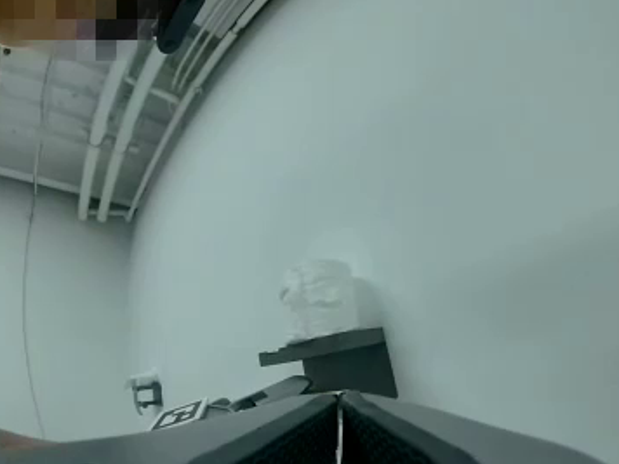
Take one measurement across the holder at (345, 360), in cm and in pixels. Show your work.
Actual size ≈ 18.6 cm
Edge pixels: (259, 362), (390, 362)
Apparent size = 390 - 259 = 131 px
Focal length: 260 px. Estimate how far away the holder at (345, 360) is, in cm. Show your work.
Depth = focal length · actual size / apparent size = 260 · 18.6 / 131 = 36.9 cm
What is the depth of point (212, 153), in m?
0.936
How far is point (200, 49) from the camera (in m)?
1.101
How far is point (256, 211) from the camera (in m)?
0.624
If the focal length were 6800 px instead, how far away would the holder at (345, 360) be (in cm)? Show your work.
Depth = focal length · actual size / apparent size = 6800 · 18.6 / 131 = 965.5 cm
